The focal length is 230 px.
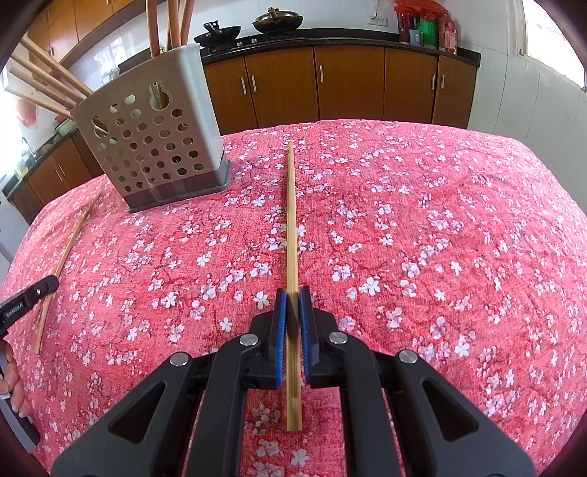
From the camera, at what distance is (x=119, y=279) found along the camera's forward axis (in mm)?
146

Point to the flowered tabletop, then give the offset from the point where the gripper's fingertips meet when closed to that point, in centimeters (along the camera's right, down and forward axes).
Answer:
(440, 228), offset (11.3, -4.4, 1.9)

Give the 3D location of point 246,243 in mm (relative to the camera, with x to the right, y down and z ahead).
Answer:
(-33, 3, 159)

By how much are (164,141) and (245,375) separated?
18.5 centimetres

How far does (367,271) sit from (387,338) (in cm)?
4.4

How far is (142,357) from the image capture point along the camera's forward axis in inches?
4.15

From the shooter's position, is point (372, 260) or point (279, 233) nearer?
point (372, 260)

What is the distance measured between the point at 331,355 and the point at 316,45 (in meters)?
1.328

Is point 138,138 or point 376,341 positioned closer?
point 376,341

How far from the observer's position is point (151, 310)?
0.127 meters

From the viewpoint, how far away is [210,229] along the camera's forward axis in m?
0.172

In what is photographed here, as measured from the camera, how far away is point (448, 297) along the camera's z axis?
112 millimetres

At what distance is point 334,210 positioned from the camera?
172mm

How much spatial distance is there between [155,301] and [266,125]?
4.335 feet

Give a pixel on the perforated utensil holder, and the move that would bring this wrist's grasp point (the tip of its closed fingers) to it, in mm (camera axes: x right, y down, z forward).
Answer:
(154, 147), offset (-123, -116, 31)

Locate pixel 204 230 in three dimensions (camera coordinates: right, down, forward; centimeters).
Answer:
(-7.1, -0.6, 17.1)

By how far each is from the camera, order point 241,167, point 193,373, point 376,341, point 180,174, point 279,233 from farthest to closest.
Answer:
1. point 241,167
2. point 180,174
3. point 279,233
4. point 376,341
5. point 193,373

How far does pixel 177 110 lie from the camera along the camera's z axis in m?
0.140

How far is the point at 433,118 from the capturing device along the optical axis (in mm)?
1158
